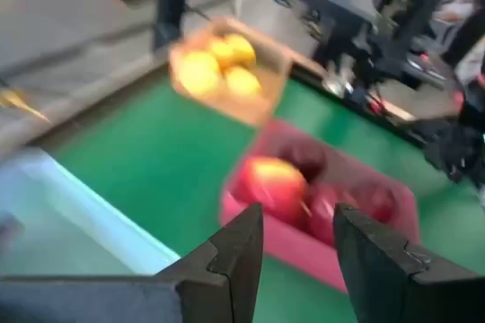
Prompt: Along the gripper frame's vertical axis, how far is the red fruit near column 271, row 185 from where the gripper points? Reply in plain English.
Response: It's 8.5cm down in the gripper's frame.

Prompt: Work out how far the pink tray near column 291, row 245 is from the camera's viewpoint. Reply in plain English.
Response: The camera is 32.3cm from the pink tray.

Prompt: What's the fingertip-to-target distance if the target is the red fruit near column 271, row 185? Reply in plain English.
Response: Roughly 23.6cm.

